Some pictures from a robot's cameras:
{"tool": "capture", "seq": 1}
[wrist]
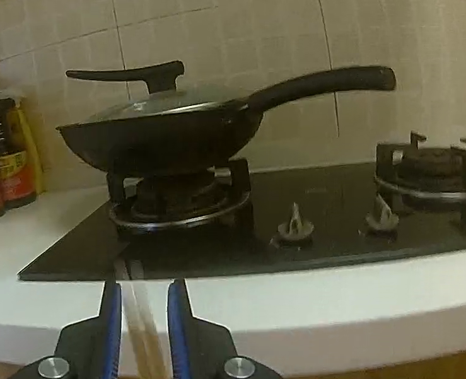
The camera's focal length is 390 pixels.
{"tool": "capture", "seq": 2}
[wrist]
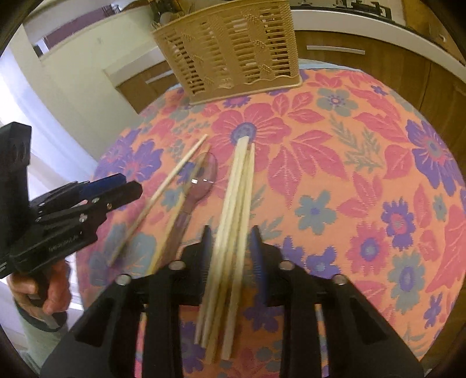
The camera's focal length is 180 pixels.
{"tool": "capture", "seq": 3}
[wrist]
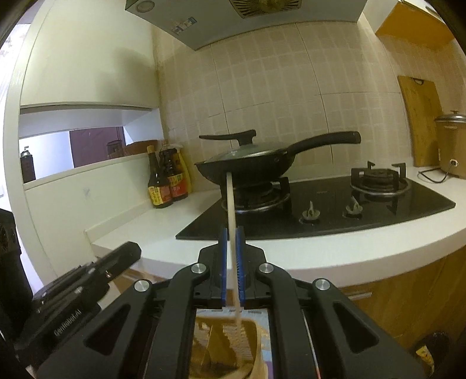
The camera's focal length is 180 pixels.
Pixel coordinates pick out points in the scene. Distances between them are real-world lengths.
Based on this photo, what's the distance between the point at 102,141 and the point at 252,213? approximately 132.6 cm
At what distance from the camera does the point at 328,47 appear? approximately 55.4 cm
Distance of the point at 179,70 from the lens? approximately 80.2 cm
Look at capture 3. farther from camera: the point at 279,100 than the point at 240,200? yes
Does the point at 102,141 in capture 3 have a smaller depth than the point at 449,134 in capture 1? no
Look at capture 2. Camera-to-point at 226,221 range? approximately 14.1 cm
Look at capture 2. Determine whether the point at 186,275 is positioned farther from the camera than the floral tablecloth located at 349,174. no
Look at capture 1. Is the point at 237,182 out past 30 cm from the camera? yes
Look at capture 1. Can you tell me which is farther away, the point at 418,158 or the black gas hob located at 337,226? the point at 418,158
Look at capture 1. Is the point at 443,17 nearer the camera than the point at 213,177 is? no
